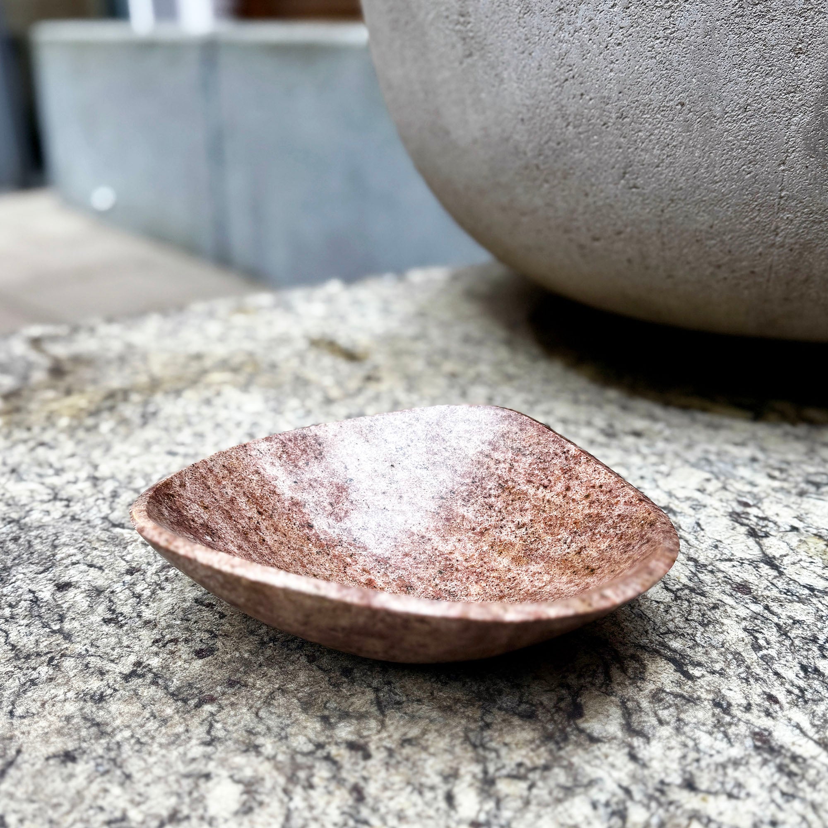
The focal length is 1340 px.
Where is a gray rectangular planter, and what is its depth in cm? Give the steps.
Position in the image: (239, 147)
Endpoints: (37, 74), (484, 253)
Apparent size = sqrt((484 - 37)^2 + (253 - 74)^2) = 482 px
Physical size ≈ 75.0 cm
Distance from the camera = focal length * physical size / apparent size = 1340 * 75.0 / 482 = 208.5 cm
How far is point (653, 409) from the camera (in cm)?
93.0
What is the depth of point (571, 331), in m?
1.079
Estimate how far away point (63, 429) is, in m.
0.890
